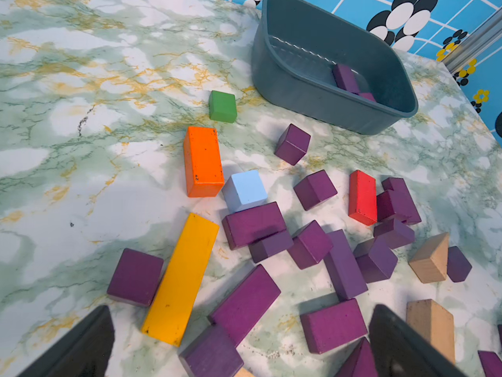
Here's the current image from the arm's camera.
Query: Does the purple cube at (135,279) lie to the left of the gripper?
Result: Yep
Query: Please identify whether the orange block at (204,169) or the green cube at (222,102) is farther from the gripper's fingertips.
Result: The green cube
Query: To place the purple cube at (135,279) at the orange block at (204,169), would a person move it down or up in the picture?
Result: Up
